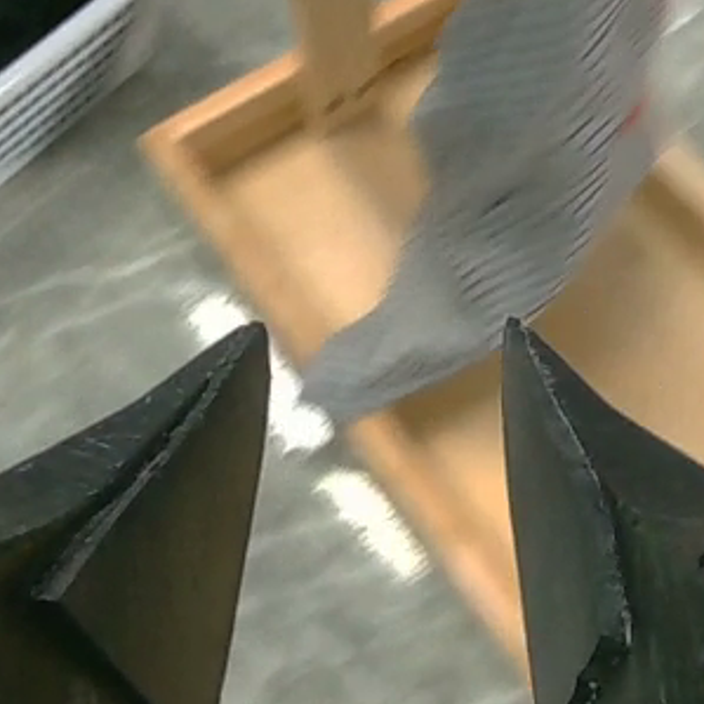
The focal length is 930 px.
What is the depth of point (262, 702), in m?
0.42
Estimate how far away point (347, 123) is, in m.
0.57
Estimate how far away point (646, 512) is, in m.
0.08
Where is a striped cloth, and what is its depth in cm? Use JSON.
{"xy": [528, 125], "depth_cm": 37.5}
